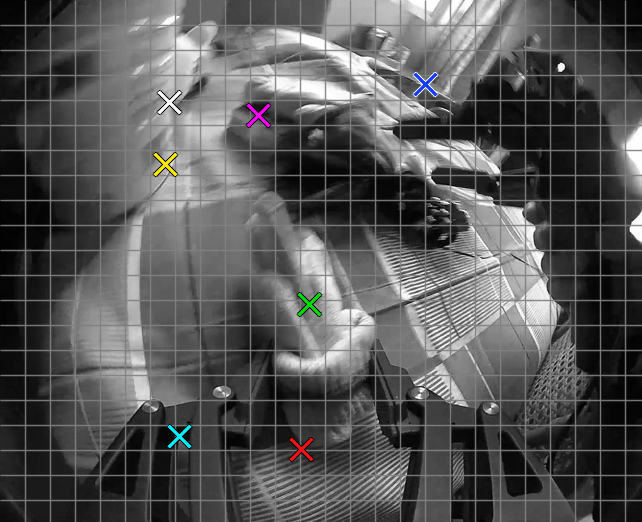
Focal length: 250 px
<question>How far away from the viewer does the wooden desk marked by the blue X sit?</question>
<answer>Approx. 713 millimetres</answer>
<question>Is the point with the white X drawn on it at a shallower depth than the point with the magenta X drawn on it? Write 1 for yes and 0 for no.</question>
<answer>1</answer>
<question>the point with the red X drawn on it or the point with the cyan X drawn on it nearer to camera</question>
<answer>The point with the cyan X drawn on it</answer>
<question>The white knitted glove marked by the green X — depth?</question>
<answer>Approx. 104 millimetres</answer>
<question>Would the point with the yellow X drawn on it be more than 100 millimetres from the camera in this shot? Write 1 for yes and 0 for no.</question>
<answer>1</answer>
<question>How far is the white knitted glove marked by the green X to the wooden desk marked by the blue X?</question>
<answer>Approx. 1123 millimetres</answer>
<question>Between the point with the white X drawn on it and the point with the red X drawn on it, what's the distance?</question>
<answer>Approx. 221 millimetres</answer>
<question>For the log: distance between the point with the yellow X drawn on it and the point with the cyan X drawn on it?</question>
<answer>Approx. 172 millimetres</answer>
